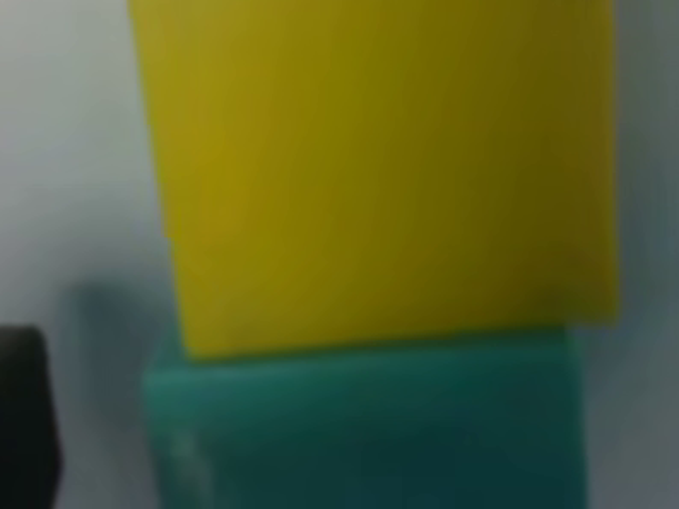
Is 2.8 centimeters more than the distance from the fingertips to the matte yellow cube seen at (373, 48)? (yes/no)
No
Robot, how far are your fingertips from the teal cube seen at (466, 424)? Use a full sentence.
The teal cube seen at (466, 424) is located 2.1 centimeters from the end effector's fingertips.
